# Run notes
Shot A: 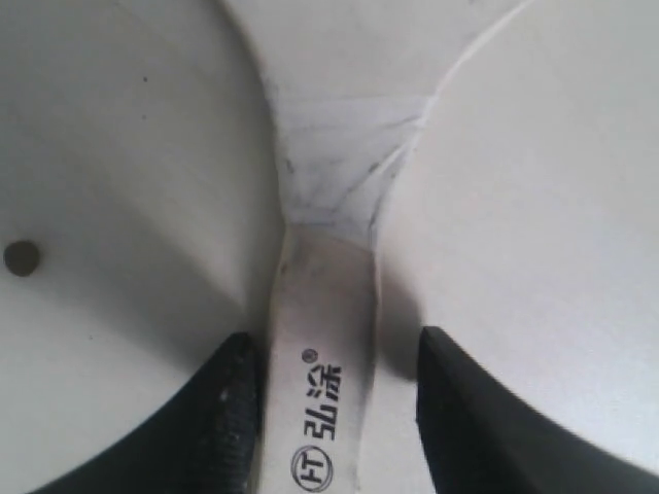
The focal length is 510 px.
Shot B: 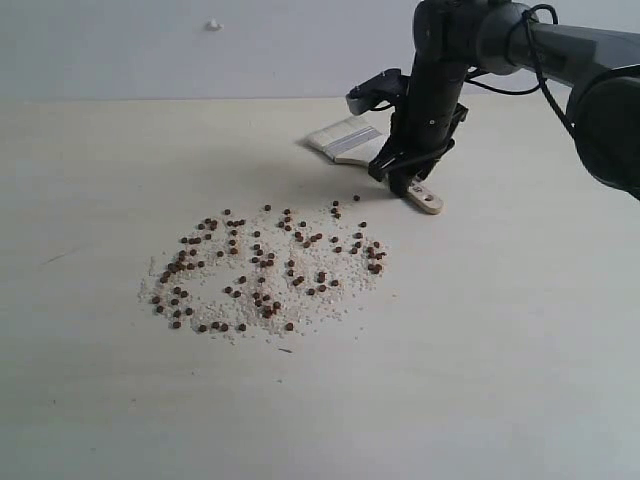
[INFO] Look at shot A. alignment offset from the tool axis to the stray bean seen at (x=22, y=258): Left: 2.7 inches, then up: 1.1 inches.
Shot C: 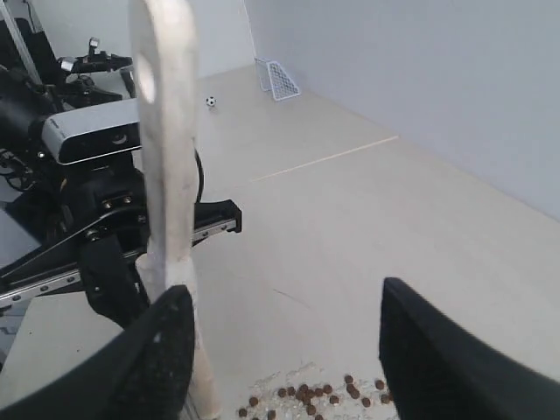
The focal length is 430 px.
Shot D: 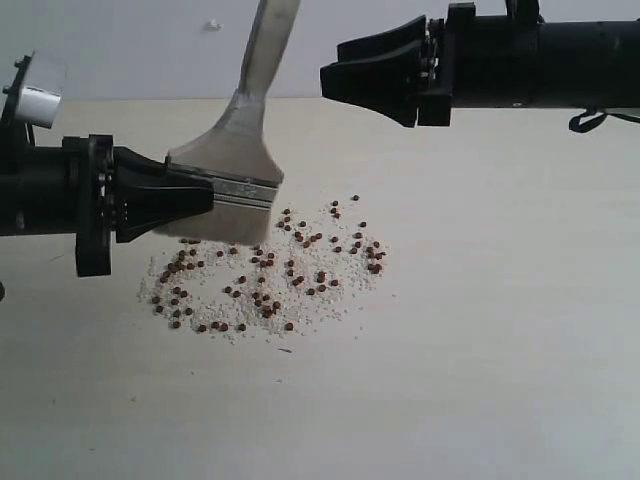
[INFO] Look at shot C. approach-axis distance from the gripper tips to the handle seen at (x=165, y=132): 0.5 inches.
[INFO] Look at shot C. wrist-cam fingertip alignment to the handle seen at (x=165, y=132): Left: 1.2 inches, then up: 1.9 inches.
